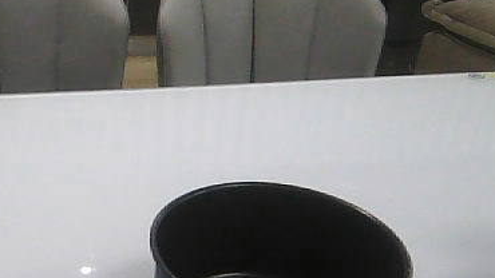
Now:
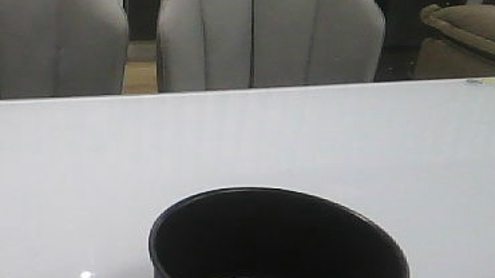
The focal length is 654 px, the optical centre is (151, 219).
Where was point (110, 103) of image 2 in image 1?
[110, 98]
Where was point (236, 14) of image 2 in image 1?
[237, 8]
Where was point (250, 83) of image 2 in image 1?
[251, 78]
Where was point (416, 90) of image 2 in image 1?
[418, 84]
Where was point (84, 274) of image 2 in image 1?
[85, 270]
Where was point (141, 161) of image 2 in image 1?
[141, 156]
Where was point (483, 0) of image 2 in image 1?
out of view
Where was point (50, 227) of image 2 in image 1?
[50, 223]
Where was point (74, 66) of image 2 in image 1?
[74, 60]
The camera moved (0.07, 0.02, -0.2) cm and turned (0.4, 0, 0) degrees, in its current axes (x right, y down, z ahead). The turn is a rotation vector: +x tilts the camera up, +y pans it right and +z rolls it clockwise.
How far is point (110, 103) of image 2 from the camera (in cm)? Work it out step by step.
Same point in image 1: (110, 98)
Lens distortion: small
Without the rotation = (110, 98) rotated by (-0.4, 0, 0) degrees = (110, 103)
Disparity in x = 110 − 110 = 0 px, too small to triangulate
Estimated depth ≈ 89.9 cm
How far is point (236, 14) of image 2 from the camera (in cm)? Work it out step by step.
Same point in image 1: (237, 8)
Lens distortion: small
Without the rotation = (237, 8) rotated by (-0.4, 0, 0) degrees = (237, 13)
Disparity in x = 237 − 236 = 1 px, too small to triangulate
Estimated depth ≈ 135.2 cm
